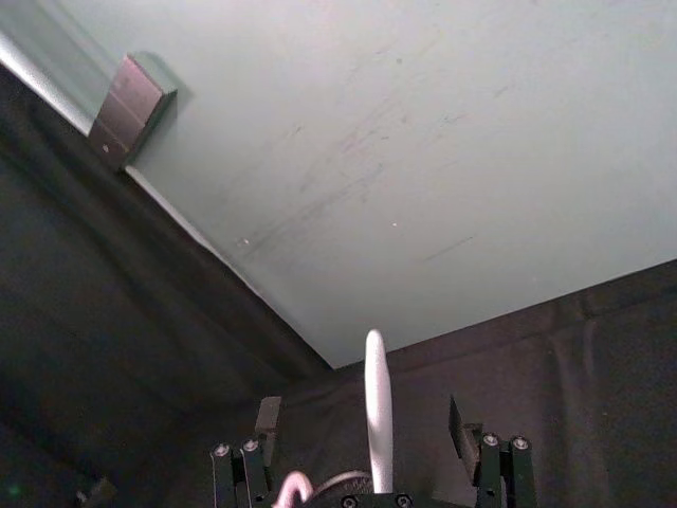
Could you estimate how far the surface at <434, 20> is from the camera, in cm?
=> Its depth is about 54.4 cm.
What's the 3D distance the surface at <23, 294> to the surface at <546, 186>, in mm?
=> Roughly 921 mm.
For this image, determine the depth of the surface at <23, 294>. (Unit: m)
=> The surface at <23, 294> sits about 0.759 m away.
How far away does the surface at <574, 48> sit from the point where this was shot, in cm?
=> Close to 50.9 cm.
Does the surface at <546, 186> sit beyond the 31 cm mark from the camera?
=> Yes
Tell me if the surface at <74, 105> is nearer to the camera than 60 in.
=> Yes
